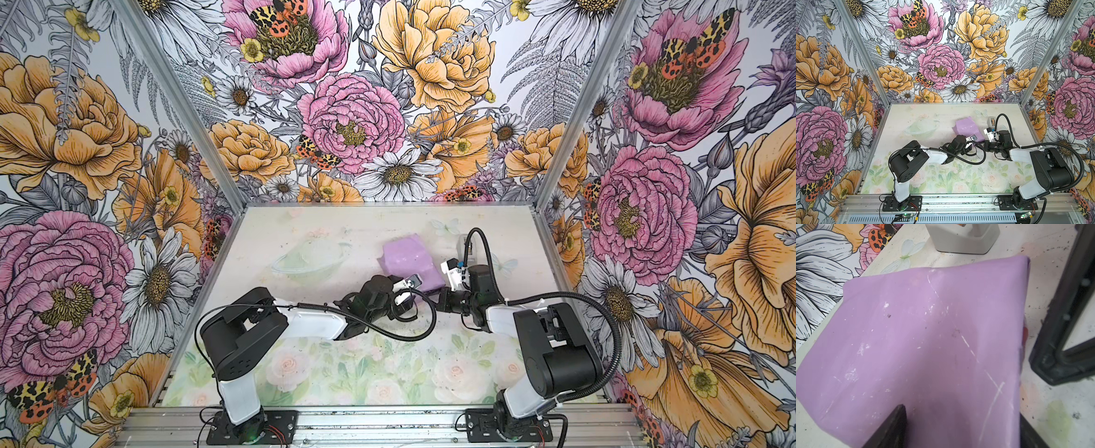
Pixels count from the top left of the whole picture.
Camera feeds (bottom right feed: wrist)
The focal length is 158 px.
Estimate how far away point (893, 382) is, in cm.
11.3
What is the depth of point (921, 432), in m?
0.087
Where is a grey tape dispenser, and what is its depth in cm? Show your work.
Position in the image: (963, 231)
Endpoints: (926, 225), (999, 230)
Size in the image = √((999 − 926)² + (230 − 225)²) = 73 px
Actual size ≈ 12.3 cm
Depth = focal length × actual size ÷ size in the image = 158 × 12.3 ÷ 73 = 26.6 cm
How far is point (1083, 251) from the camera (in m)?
0.060
